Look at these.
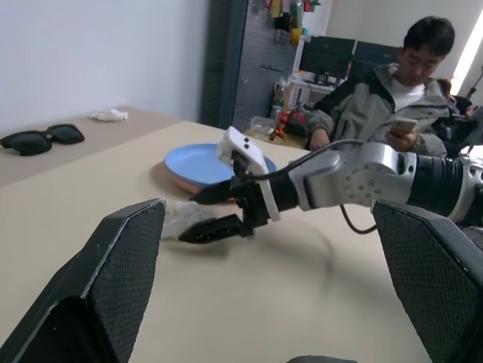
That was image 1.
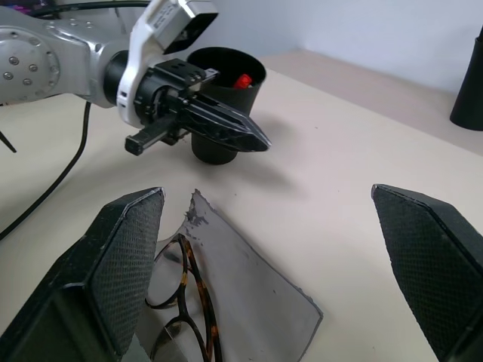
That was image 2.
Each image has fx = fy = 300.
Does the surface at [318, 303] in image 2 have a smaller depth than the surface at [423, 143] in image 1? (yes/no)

Yes

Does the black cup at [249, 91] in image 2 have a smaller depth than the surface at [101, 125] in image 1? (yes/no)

Yes

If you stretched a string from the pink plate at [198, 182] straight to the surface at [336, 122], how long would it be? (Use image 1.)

40.6 in

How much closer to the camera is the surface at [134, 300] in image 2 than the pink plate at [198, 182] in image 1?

13.6 in

